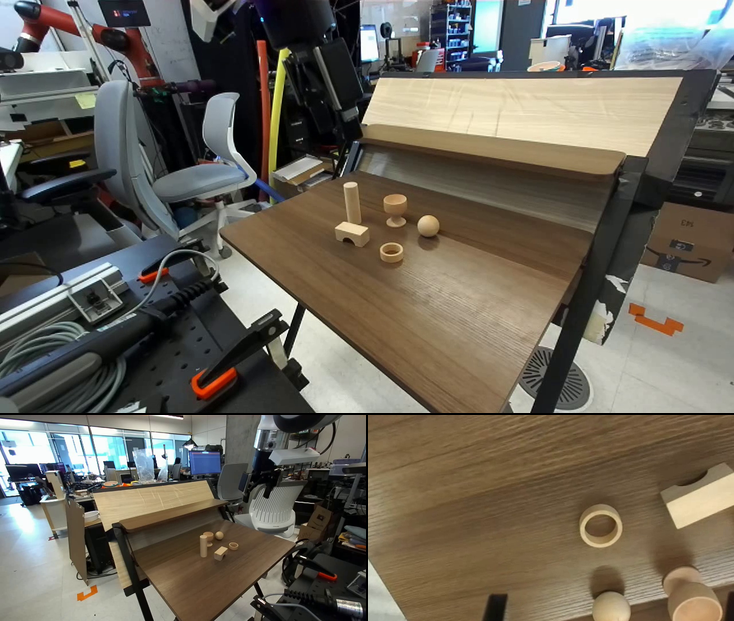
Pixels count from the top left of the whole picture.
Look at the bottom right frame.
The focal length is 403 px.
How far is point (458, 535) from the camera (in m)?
0.417
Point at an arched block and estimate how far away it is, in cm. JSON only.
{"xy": [703, 496], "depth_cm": 35.3}
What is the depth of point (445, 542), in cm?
42.3
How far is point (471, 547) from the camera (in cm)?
42.4
